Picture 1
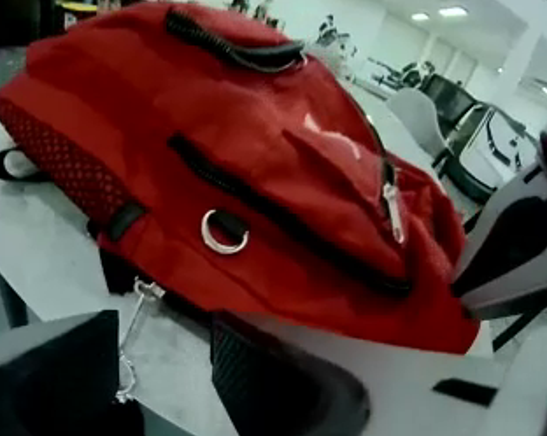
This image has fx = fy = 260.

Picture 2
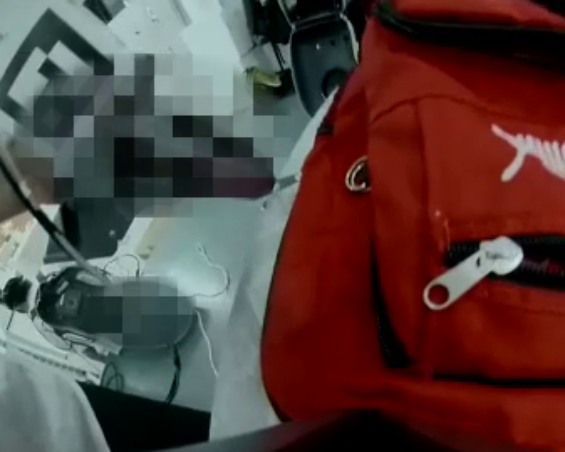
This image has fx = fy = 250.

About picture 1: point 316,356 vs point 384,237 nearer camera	point 316,356
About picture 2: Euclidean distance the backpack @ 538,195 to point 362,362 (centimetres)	12
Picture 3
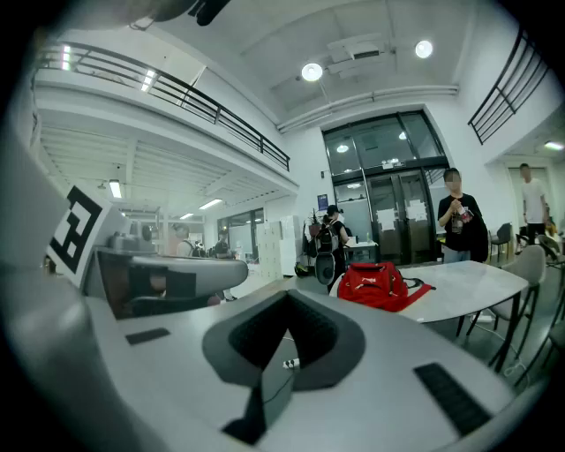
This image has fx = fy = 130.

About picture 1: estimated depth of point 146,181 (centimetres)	14
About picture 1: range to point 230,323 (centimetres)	10
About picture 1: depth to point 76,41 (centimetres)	11
